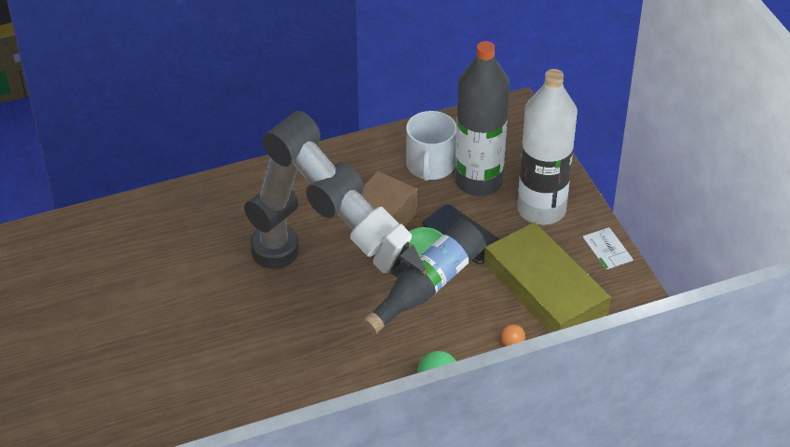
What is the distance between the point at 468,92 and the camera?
8.668 feet

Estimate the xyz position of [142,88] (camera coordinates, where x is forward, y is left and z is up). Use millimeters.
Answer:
(3814, 620, 330)

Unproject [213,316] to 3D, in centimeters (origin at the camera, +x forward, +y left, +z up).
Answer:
(260.8, 30.4, -15.5)

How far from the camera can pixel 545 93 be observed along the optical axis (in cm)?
257.3

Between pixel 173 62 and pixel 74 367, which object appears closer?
pixel 74 367

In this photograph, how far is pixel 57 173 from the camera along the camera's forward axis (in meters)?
3.903

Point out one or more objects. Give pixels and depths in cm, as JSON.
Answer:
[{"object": "bottle", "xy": [547, 152], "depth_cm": 262.6}]

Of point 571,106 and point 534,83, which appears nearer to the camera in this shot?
point 571,106

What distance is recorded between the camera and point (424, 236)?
107.10 inches

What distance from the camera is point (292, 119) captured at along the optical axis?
244.4 cm

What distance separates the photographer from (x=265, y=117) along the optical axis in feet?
13.223

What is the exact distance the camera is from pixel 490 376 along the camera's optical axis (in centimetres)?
195.5

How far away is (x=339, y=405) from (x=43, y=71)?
6.618 ft

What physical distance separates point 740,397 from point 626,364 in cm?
25.8

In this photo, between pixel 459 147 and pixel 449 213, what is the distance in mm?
119

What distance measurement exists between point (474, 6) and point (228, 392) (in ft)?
7.858

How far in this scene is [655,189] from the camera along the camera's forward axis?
315.2cm

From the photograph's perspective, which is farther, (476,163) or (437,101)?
(437,101)
